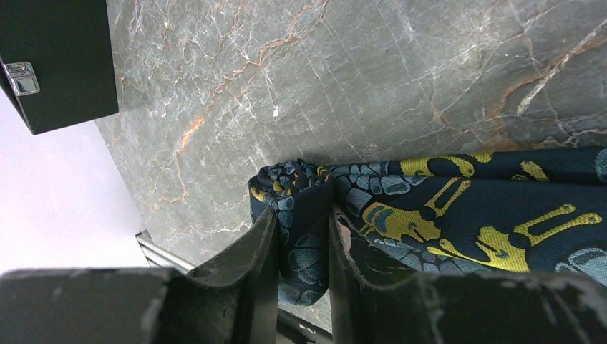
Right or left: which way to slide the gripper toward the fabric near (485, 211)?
right

